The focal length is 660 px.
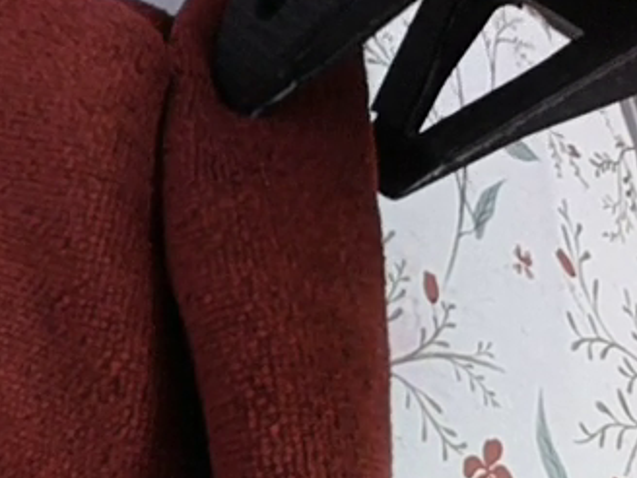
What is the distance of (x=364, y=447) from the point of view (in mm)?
88

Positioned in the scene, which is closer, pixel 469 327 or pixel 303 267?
pixel 303 267

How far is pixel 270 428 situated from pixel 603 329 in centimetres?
15.7

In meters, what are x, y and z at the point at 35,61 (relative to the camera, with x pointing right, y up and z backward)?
(-0.048, 0.031, -0.104)

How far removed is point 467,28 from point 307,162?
0.072m

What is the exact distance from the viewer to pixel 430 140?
0.143 meters

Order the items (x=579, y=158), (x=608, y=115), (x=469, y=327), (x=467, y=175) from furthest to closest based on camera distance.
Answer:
(x=608, y=115)
(x=579, y=158)
(x=467, y=175)
(x=469, y=327)

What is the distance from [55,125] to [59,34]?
19 millimetres

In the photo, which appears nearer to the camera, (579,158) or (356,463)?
(356,463)

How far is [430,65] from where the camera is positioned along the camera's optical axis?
5.92 inches

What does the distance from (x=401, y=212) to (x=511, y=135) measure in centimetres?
3.8

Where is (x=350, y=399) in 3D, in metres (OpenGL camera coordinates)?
(0.005, -0.022, -0.091)

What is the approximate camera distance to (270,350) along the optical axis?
0.296 ft

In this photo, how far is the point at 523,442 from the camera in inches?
6.22

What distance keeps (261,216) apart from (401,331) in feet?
0.196

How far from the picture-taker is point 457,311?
16.2 cm

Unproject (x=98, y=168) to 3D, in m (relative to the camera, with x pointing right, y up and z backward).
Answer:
(-0.036, 0.012, -0.104)

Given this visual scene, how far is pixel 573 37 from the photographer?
0.437 feet

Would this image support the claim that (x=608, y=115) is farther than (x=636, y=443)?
Yes

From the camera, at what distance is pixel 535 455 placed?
0.520 feet

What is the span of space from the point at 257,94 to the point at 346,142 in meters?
0.019

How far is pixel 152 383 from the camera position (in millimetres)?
97

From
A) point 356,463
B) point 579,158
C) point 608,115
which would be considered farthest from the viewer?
point 608,115
